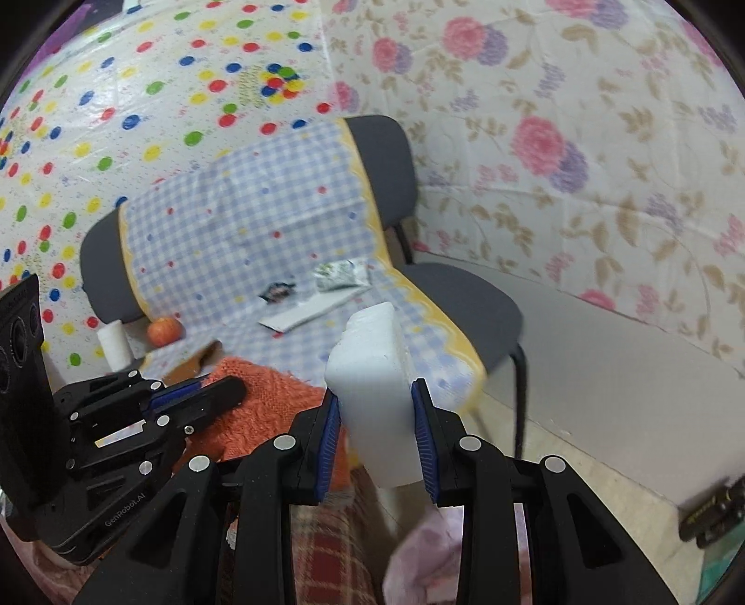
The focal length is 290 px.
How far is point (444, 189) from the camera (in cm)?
61.7
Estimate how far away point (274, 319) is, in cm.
47.1
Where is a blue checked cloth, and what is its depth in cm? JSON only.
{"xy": [242, 224], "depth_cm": 52.3}
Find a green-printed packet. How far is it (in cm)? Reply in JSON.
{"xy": [340, 275], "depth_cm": 53.7}
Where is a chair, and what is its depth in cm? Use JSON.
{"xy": [466, 298], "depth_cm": 40.1}
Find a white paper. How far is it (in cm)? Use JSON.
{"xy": [312, 310], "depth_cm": 48.7}
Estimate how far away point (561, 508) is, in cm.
4.7
